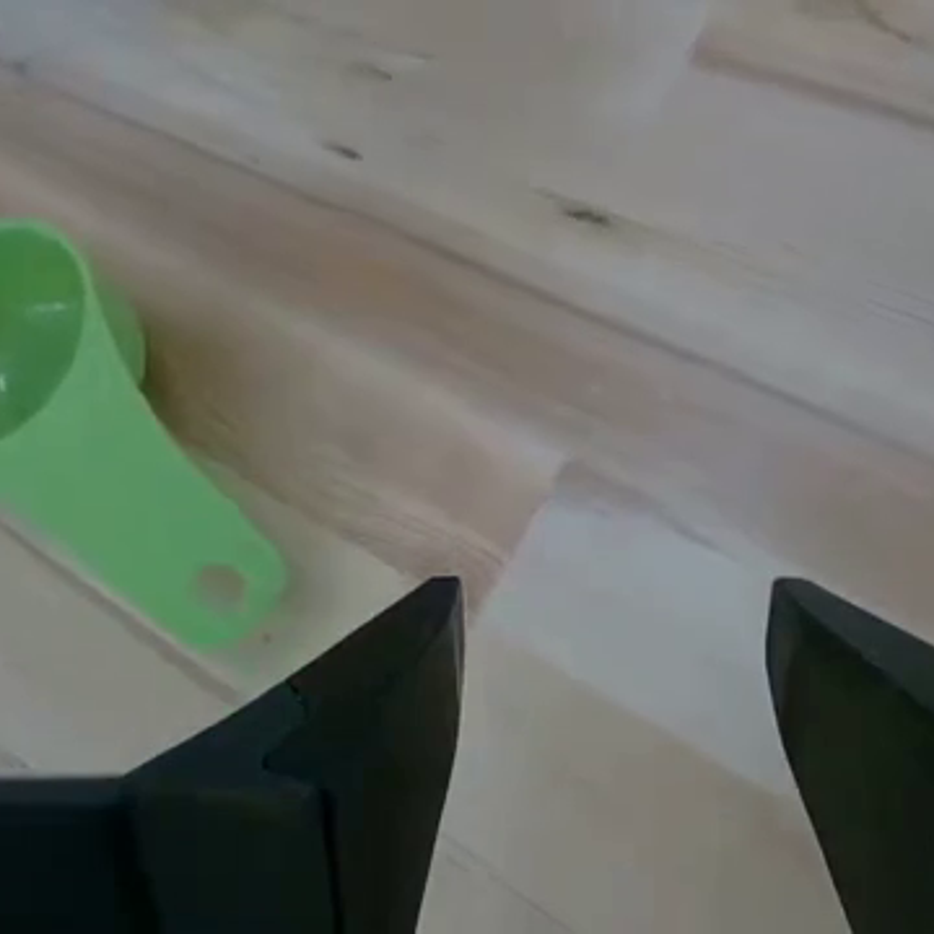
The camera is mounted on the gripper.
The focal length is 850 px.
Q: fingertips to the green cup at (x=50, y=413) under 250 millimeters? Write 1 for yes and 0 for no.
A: 1
